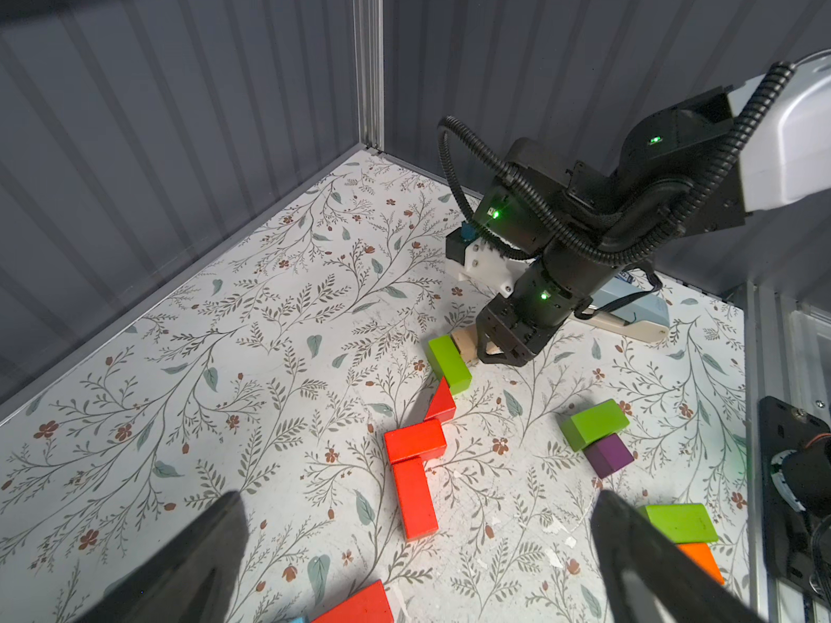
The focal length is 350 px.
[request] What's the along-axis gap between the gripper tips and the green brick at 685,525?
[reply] approximately 14.4 cm
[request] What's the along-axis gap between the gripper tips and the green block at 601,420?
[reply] approximately 22.6 cm
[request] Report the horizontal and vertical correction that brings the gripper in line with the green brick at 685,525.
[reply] 24.9 cm to the right / 22.9 cm down
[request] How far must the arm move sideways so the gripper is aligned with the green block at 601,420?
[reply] 19.9 cm to the right
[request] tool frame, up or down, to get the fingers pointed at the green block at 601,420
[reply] down
